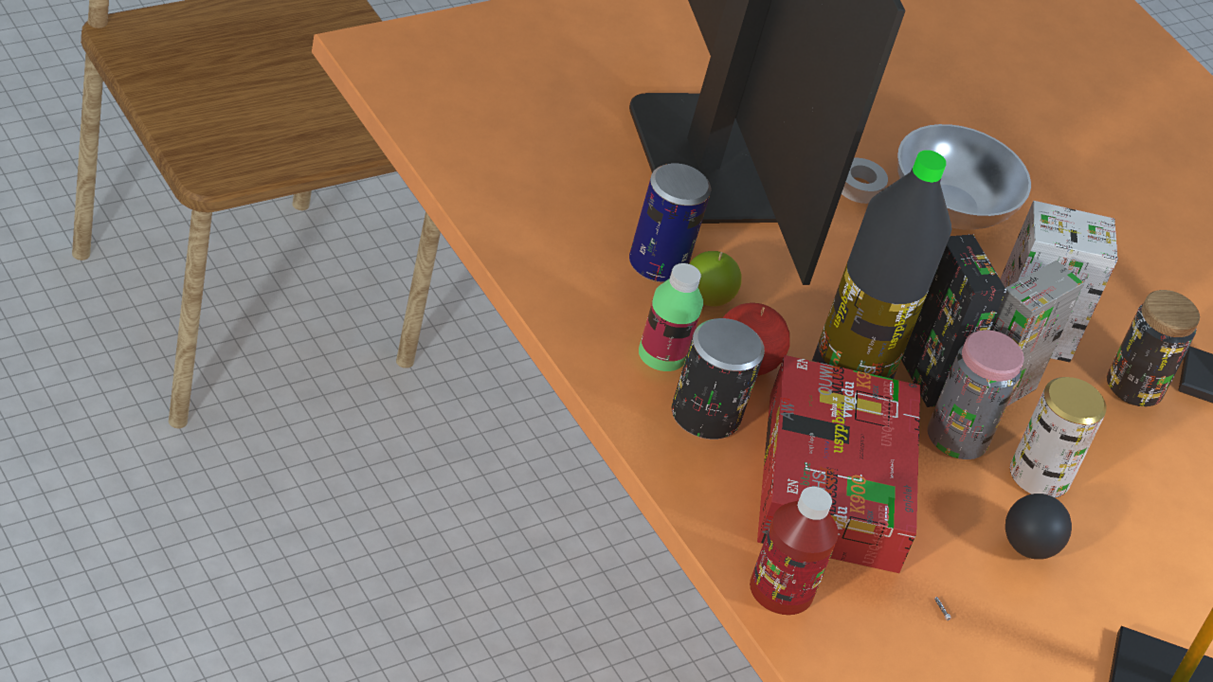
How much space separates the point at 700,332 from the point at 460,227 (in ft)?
1.14

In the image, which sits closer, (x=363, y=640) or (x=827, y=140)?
(x=827, y=140)

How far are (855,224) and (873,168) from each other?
0.286 ft

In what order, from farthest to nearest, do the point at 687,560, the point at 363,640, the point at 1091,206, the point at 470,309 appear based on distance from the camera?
1. the point at 470,309
2. the point at 363,640
3. the point at 1091,206
4. the point at 687,560

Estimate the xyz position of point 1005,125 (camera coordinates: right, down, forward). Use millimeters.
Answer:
(488, -263, 3049)

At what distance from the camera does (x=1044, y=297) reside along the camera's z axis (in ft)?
8.45

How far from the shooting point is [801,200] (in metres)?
2.63

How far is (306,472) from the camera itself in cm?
367.9

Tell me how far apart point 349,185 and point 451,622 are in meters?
0.93

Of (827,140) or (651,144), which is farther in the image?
(651,144)

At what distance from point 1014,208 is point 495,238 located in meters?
0.60

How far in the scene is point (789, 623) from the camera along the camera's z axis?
2408 millimetres

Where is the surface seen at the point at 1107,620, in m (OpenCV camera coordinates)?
(0.500, 0.280, 2.493)

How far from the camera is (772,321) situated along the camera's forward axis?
2606mm

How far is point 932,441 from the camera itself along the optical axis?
8.588 feet

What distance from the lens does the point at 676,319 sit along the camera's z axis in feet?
8.43

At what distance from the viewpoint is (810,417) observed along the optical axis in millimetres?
2527
